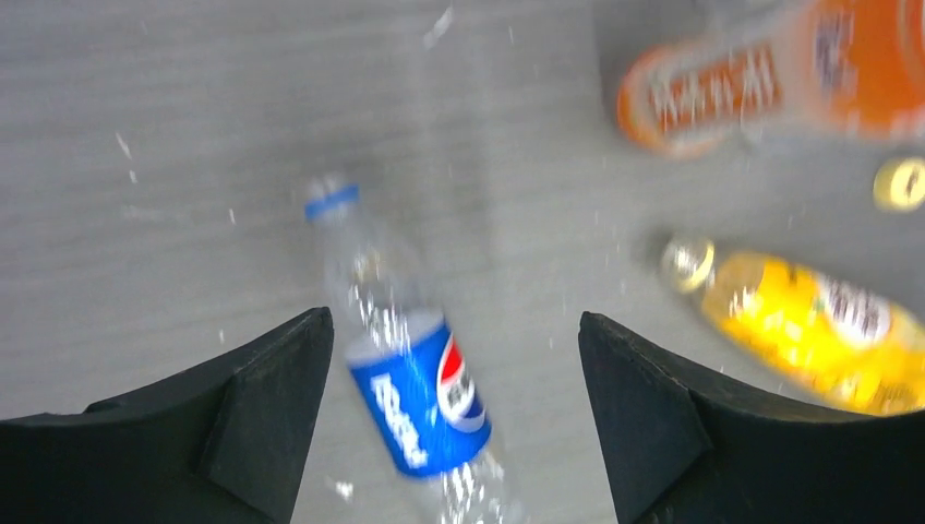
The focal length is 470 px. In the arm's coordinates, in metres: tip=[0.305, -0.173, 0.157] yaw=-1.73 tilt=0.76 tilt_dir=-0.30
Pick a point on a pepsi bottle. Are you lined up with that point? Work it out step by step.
Pepsi bottle: at (393, 337)
Spot straight below the gripper: (426, 264)
Offset right in the picture ~ -0.020 m
Offset up in the picture ~ -0.032 m
Picture right, in the arm's axes = (cos(yaw), sin(yaw)) = (cos(-1.73), sin(-1.73)) = (-0.159, -0.987)
Picture up, in the arm's axes = (-sin(yaw), cos(yaw)) = (0.987, -0.159)
Move = offset right * picture right + offset up * picture up = -0.020 * (-0.159, -0.987) + (-0.032) * (0.987, -0.159) = (-0.028, 0.025) m
New position = tip + move = (0.305, -0.173) + (-0.028, 0.025) = (0.277, -0.148) m
Distance to move = sqrt((-0.028)**2 + 0.025**2) = 0.038 m
Lined up (within 0.02 m)? 0.038 >= 0.02, so no
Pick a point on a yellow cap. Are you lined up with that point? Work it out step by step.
Yellow cap: at (900, 175)
Spot straight below the gripper: (426, 264)
Offset right in the picture ~ 0.308 m
Offset up in the picture ~ 0.057 m
Picture right, in the arm's axes = (cos(yaw), sin(yaw)) = (cos(-1.73), sin(-1.73)) = (-0.159, -0.987)
Picture up, in the arm's axes = (-sin(yaw), cos(yaw)) = (0.987, -0.159)
Move = offset right * picture right + offset up * picture up = 0.308 * (-0.159, -0.987) + 0.057 * (0.987, -0.159) = (0.007, -0.313) m
New position = tip + move = (0.305, -0.173) + (0.007, -0.313) = (0.312, -0.486) m
Distance to move = sqrt(0.007**2 + (-0.313)**2) = 0.313 m
Lined up (within 0.02 m)? 0.313 >= 0.02, so no
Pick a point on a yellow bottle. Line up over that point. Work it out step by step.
Yellow bottle: at (833, 335)
Spot straight below the gripper: (426, 264)
Offset right in the picture ~ 0.232 m
Offset up in the picture ~ -0.038 m
Picture right, in the arm's axes = (cos(yaw), sin(yaw)) = (cos(-1.73), sin(-1.73)) = (-0.159, -0.987)
Picture up, in the arm's axes = (-sin(yaw), cos(yaw)) = (0.987, -0.159)
Move = offset right * picture right + offset up * picture up = 0.232 * (-0.159, -0.987) + (-0.038) * (0.987, -0.159) = (-0.074, -0.223) m
New position = tip + move = (0.305, -0.173) + (-0.074, -0.223) = (0.231, -0.396) m
Distance to move = sqrt((-0.074)**2 + (-0.223)**2) = 0.235 m
Lined up already (within 0.02 m)? 0.235 >= 0.02, so no
